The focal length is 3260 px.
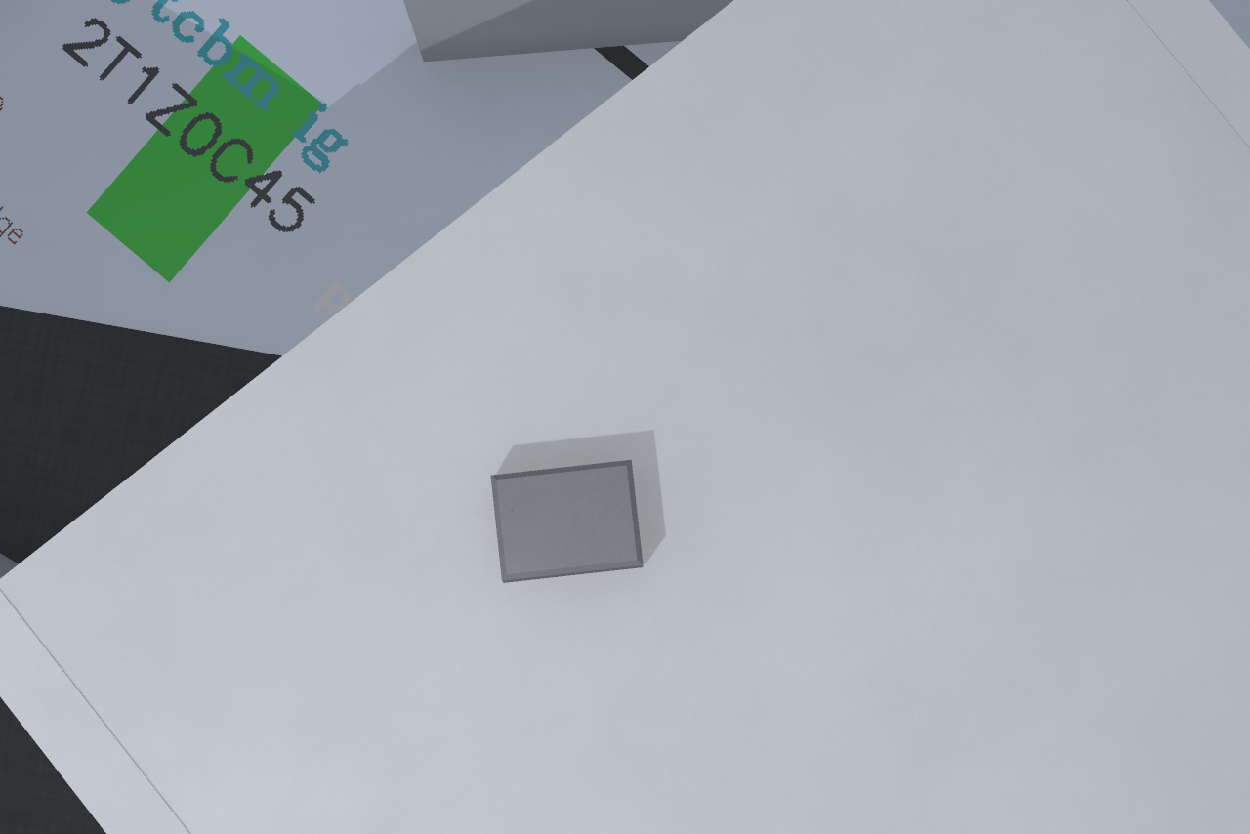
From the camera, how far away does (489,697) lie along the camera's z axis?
0.783 metres

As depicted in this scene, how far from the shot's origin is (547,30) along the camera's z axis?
1.030 m

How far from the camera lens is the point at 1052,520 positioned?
2.579 feet

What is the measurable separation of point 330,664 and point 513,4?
280 millimetres

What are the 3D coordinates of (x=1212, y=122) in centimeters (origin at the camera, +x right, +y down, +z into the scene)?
(14.3, -7.2, 79.5)

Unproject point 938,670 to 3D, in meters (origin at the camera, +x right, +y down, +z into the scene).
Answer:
(0.075, 0.061, 0.783)

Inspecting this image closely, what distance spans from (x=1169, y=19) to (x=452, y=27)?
28.8 centimetres

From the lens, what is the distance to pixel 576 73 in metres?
1.064

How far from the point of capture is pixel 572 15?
1012mm

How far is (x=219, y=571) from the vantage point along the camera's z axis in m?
0.786

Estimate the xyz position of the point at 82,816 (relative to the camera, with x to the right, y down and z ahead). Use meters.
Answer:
(-0.173, 0.127, 1.040)

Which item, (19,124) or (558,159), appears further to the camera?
(19,124)

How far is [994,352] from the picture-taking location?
790 millimetres

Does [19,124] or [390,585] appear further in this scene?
[19,124]

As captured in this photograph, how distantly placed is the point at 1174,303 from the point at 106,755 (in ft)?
0.917

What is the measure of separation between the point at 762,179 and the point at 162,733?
0.647 ft

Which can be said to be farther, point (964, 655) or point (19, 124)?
point (19, 124)

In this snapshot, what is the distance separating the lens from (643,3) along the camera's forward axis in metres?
1.003

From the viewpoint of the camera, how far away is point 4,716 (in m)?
1.043

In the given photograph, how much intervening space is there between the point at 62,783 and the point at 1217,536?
421 millimetres

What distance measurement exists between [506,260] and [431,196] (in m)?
0.271
